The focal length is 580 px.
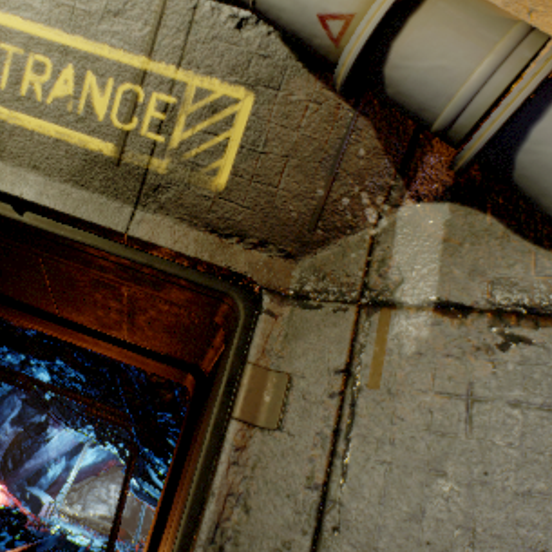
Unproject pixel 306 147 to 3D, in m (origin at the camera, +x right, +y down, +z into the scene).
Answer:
(0.10, -0.47, 2.08)

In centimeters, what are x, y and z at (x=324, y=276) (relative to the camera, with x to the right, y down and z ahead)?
(16, -1, 215)

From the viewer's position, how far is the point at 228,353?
86.8 inches

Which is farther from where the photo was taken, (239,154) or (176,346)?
(176,346)

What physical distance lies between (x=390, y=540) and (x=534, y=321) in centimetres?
72

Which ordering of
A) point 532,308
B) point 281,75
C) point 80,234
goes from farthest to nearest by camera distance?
point 80,234 > point 281,75 > point 532,308

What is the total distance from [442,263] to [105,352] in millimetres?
2410

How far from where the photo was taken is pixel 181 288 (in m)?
2.32

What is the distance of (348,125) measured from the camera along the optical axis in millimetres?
2060

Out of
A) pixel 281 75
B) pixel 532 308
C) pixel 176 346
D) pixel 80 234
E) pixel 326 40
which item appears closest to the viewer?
pixel 326 40

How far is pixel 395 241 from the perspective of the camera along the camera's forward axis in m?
2.11

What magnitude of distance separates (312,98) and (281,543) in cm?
140

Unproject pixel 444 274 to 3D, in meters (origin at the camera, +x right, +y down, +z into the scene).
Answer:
(0.51, -0.02, 1.99)

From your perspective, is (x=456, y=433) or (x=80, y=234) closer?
(x=456, y=433)

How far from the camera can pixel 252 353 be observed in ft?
6.77

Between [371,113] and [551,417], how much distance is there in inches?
40.9

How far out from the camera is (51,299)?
316 cm

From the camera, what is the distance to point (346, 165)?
82.9 inches

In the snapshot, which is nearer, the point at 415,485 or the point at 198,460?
the point at 415,485

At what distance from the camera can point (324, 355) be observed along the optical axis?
2.01m

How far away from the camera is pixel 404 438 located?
5.91 feet

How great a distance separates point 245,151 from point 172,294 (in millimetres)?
696

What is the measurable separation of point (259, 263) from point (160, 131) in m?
0.61
